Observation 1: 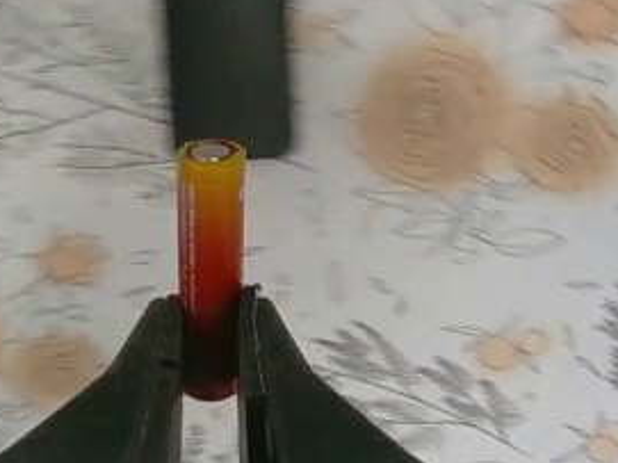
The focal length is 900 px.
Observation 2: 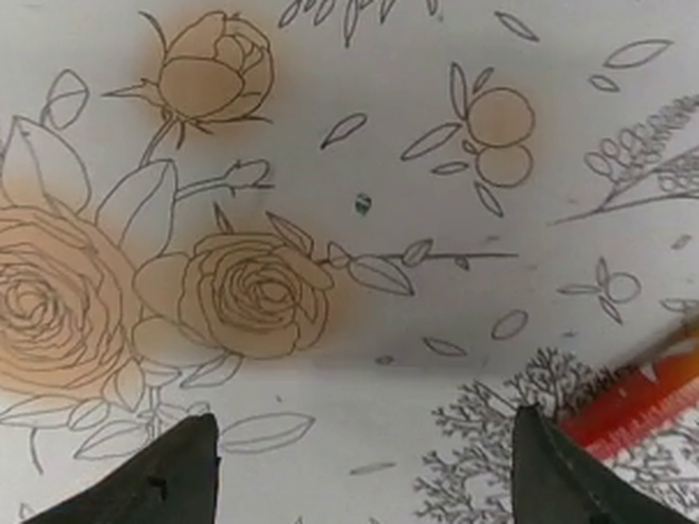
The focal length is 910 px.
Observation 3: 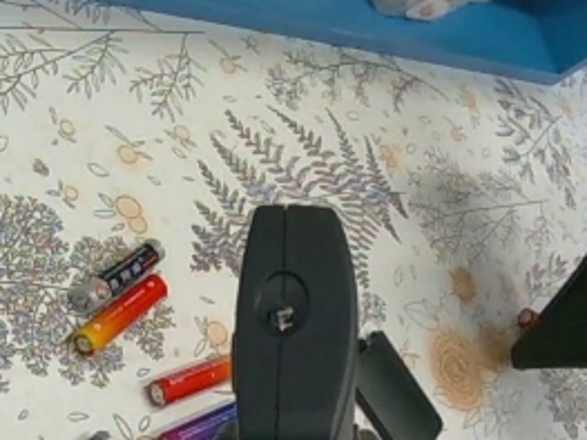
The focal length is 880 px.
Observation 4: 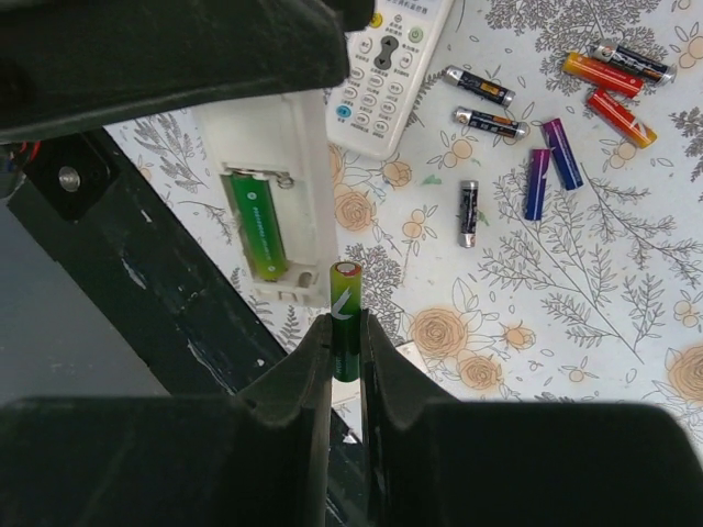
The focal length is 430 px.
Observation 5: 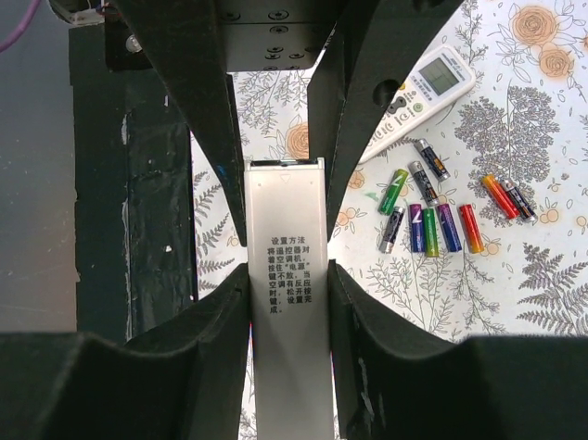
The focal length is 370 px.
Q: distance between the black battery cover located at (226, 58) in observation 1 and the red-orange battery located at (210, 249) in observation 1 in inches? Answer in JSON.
{"answer_in": 5.2}
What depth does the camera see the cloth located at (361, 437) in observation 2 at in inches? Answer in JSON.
{"answer_in": 6.8}
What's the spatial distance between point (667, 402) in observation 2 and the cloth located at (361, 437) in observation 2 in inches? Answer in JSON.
{"answer_in": 2.2}
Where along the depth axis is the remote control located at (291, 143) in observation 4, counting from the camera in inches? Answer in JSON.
{"answer_in": 4.2}
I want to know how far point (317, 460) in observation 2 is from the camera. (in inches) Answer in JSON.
{"answer_in": 6.9}
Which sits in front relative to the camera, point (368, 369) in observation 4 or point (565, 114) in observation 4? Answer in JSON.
{"answer": "point (368, 369) in observation 4"}
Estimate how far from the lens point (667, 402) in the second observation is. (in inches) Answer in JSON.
{"answer_in": 6.1}
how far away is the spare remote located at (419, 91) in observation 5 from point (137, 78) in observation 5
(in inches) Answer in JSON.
{"answer_in": 10.9}
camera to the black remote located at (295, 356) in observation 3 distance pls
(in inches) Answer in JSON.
{"answer_in": 3.6}
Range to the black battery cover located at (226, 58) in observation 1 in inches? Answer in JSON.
{"answer_in": 10.1}
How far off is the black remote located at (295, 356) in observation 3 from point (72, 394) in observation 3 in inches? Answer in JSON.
{"answer_in": 8.6}
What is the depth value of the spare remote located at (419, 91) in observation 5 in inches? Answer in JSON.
{"answer_in": 12.5}
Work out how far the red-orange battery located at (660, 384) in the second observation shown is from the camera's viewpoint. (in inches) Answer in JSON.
{"answer_in": 6.1}
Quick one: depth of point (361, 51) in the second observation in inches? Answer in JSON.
{"answer_in": 5.4}
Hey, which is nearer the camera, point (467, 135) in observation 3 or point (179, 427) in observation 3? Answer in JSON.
{"answer": "point (179, 427) in observation 3"}
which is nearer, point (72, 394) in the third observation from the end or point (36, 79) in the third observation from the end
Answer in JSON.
{"answer": "point (72, 394) in the third observation from the end"}
